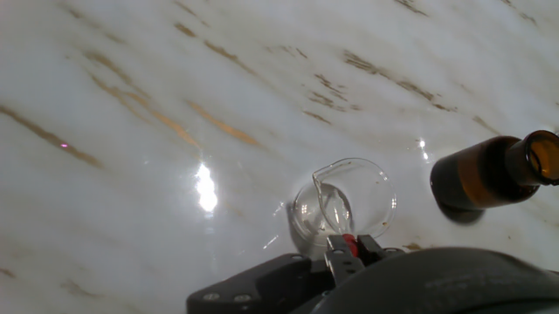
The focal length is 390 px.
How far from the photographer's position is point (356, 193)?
35.2 centimetres

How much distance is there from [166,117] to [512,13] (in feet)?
1.352

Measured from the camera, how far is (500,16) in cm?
45.7

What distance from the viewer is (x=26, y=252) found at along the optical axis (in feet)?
0.905

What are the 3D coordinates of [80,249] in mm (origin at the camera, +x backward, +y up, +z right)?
(-285, -65, -147)

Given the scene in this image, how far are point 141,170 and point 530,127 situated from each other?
398mm

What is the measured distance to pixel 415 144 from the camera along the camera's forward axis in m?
0.384

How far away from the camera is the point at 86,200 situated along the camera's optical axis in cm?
29.4

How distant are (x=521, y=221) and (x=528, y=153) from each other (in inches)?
5.46

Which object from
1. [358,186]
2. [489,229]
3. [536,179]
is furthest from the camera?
[489,229]

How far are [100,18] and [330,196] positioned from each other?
24.5 centimetres

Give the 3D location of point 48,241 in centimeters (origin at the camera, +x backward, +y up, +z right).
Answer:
(-28.1, -5.9, -16.8)

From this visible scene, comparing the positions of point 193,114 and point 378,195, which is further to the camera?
point 378,195

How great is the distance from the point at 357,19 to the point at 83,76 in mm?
260

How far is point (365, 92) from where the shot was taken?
0.383 m

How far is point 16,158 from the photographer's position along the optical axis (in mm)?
289

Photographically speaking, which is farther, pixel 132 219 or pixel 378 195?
pixel 378 195

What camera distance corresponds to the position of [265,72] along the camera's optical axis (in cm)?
36.0

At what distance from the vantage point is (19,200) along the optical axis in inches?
11.13

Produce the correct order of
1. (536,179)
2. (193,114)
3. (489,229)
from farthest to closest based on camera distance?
1. (489,229)
2. (193,114)
3. (536,179)

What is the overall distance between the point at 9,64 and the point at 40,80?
1.02 inches

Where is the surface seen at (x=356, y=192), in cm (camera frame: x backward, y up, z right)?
(-35.3, -3.0, 6.4)

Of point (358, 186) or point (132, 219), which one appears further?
point (358, 186)
